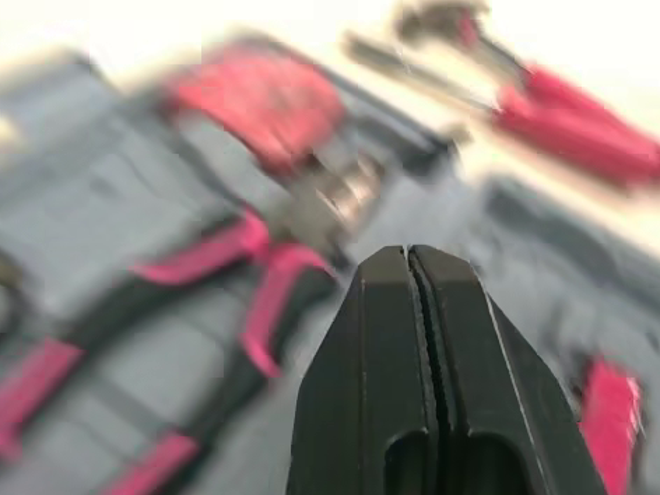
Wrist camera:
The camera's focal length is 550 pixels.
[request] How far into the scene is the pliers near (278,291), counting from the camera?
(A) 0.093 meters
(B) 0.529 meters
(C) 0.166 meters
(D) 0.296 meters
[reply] C
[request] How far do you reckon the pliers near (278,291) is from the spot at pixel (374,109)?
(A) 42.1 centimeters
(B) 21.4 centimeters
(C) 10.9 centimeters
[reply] C
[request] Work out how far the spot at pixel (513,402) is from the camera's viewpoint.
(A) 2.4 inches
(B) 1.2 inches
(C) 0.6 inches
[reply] A
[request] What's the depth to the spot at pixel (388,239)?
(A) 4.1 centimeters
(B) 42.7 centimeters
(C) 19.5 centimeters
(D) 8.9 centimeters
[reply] C
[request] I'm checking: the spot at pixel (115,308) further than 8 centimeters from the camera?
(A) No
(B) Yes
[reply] B
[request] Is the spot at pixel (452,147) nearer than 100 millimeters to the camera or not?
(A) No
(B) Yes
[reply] A
